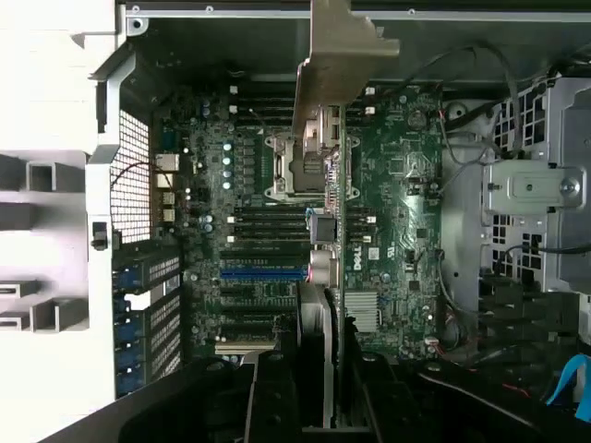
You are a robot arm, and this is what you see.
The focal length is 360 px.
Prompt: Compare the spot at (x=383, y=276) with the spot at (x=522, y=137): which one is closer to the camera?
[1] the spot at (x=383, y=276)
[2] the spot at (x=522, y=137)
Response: 2

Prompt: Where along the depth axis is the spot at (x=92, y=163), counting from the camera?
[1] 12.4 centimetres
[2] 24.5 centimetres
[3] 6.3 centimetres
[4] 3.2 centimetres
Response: 2

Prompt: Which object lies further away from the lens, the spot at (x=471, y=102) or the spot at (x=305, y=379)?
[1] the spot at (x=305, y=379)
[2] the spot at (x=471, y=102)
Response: 2

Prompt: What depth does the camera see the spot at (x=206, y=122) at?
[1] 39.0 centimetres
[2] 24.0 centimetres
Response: 1

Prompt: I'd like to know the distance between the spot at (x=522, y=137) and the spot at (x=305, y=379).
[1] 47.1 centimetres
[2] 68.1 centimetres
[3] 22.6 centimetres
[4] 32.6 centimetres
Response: 4

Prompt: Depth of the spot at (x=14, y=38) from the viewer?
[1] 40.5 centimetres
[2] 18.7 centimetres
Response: 1

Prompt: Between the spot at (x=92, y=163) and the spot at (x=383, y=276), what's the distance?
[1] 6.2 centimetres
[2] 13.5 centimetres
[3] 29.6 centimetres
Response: 3

